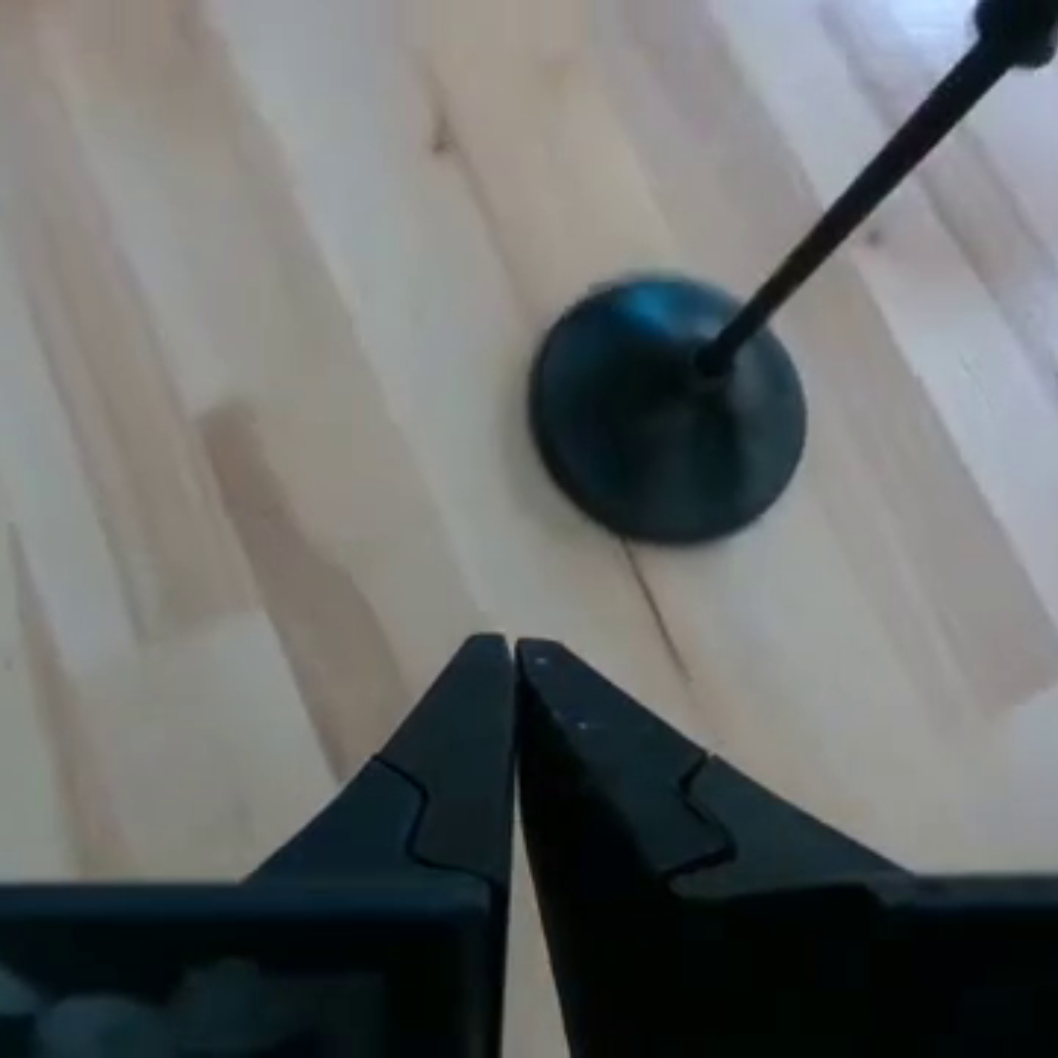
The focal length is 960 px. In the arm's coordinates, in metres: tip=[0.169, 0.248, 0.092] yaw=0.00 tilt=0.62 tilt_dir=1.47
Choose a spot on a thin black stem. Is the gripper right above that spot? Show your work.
Thin black stem: pixel (985, 63)
Where the gripper would land: (452, 733)
Offset right in the picture: about 0.058 m
Offset up in the picture: about 0.077 m
Picture right, in the arm's axes = (cos(yaw), sin(yaw)) = (cos(0.00), sin(0.00)) = (1.000, 0.000)
Picture up, in the arm's axes = (-sin(yaw), cos(yaw)) = (0.000, 1.000)
Move = offset right * picture right + offset up * picture up = 0.058 * (1.000, 0.000) + 0.077 * (0.000, 1.000) = (0.058, 0.077) m
Goal = tip + move = (0.169, 0.248) + (0.058, 0.077) = (0.227, 0.325) m
Distance to move = sqrt(0.058^2 + 0.077^2) = 0.096 m
Lined up (within 0.02 m)? 0.096 >= 0.02, so no
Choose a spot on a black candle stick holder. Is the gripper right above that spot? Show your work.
Black candle stick holder: pixel (665, 377)
Where the gripper would land: (452, 733)
Offset right in the picture: about 0.049 m
Offset up in the picture: about 0.081 m
Picture right, in the arm's axes = (cos(yaw), sin(yaw)) = (cos(0.00), sin(0.00)) = (1.000, 0.000)
Picture up, in the arm's axes = (-sin(yaw), cos(yaw)) = (0.000, 1.000)
Move = offset right * picture right + offset up * picture up = 0.049 * (1.000, 0.000) + 0.081 * (0.000, 1.000) = (0.049, 0.081) m
Goal = tip + move = (0.169, 0.248) + (0.049, 0.081) = (0.218, 0.329) m
Distance to move = sqrt(0.049^2 + 0.081^2) = 0.095 m
Lined up (within 0.02 m)? 0.095 >= 0.02, so no
